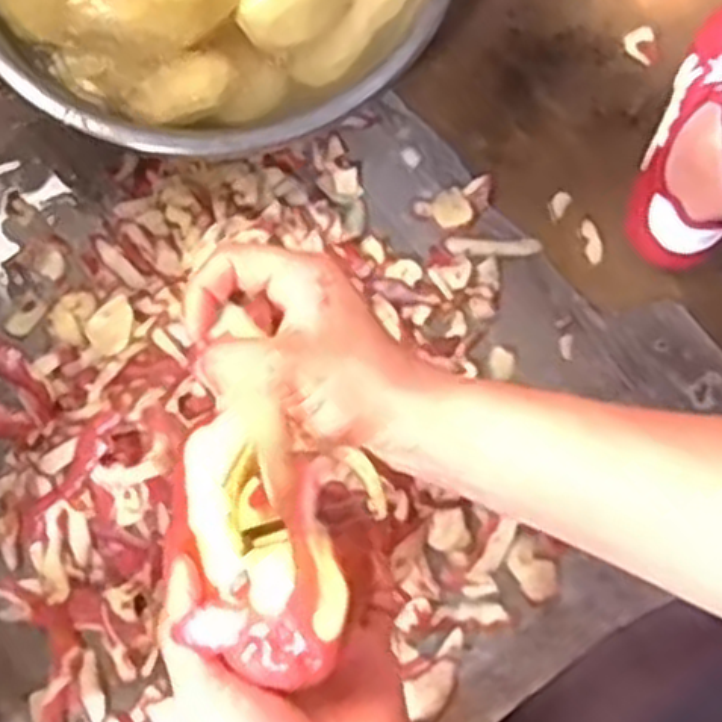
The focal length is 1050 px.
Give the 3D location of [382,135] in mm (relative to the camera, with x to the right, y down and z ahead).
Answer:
(18, -187, 856)

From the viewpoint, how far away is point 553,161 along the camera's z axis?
0.875m

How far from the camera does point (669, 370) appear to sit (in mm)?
855

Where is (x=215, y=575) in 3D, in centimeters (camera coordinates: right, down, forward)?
(-5.8, 8.4, 42.8)

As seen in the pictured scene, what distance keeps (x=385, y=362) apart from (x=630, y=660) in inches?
7.06

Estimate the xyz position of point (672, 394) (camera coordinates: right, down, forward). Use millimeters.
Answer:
(243, 23, 852)

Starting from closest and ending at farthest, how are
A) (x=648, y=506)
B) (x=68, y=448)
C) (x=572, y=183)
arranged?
(x=648, y=506)
(x=68, y=448)
(x=572, y=183)

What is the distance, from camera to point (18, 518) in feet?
2.588

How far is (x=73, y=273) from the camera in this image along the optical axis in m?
0.815

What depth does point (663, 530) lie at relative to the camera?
41.2 centimetres

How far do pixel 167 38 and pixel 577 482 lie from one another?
472 millimetres

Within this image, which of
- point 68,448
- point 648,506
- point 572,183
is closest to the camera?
point 648,506

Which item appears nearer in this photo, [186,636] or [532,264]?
[186,636]

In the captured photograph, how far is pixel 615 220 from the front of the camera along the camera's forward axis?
865 mm

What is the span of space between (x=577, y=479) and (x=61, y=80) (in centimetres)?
50.1

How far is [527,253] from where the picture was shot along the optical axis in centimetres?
85.6

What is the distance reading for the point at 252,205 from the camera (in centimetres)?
82.4

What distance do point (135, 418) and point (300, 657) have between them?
1.306 ft

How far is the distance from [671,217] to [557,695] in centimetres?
42.4

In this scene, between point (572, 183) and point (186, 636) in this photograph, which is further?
point (572, 183)

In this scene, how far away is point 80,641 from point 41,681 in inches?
1.56

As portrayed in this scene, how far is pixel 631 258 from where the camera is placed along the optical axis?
2.832 feet
